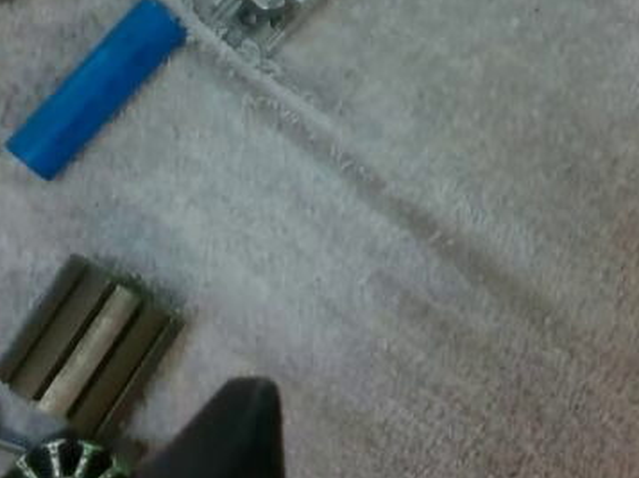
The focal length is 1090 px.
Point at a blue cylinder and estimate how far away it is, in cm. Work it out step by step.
Location: (63, 124)
Opposite edges: (25, 163), (168, 13)
Size in pixels = √((168 - 25)² + (163 - 13)²) = 207 px
Real size ≈ 6.4 cm
Depth = focal length × real size / size in pixels = 1090 × 6.4 / 207 = 33.7 cm
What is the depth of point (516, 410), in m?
0.361
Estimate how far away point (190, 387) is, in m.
0.348
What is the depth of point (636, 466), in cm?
36.4
